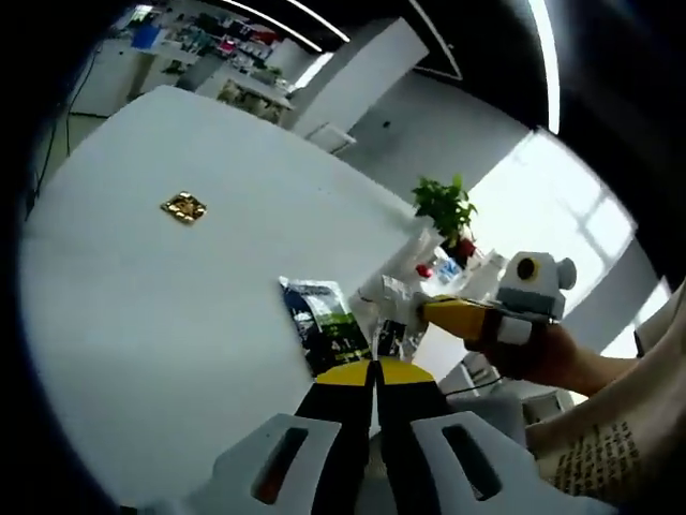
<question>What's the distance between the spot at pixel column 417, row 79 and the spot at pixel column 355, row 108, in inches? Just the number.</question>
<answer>55.2</answer>
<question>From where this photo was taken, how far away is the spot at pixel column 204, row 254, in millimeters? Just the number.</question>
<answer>238</answer>
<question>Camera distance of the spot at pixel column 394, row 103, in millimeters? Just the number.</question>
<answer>2818</answer>
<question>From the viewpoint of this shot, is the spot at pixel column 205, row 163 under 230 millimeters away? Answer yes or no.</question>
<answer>No</answer>
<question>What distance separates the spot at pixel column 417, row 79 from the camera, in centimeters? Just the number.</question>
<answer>267.5</answer>
